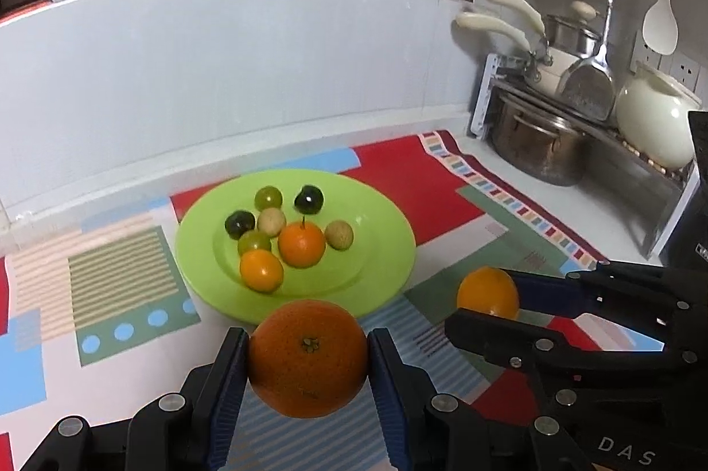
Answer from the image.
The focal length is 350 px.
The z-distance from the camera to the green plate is 29.0 centimetres.
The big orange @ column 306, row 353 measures 3.8 centimetres across.
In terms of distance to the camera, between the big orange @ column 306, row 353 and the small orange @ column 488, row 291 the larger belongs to the small orange.
